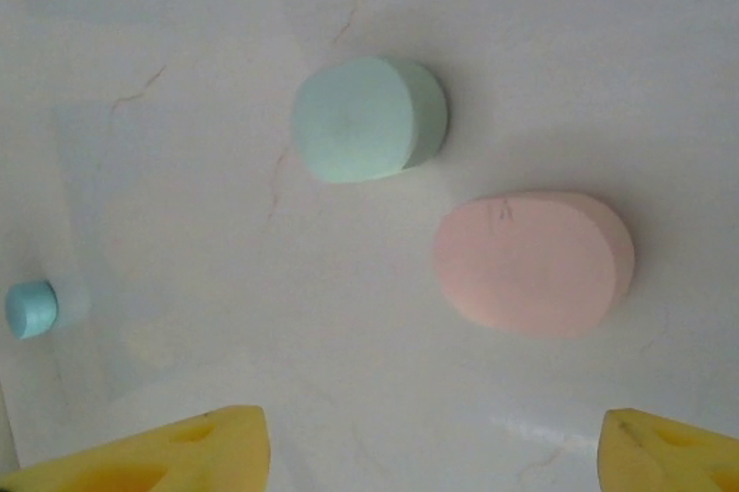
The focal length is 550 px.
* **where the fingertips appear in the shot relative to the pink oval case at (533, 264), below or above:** below
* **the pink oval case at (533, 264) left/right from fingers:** 3 centimeters right
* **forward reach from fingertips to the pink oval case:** 7 centimeters
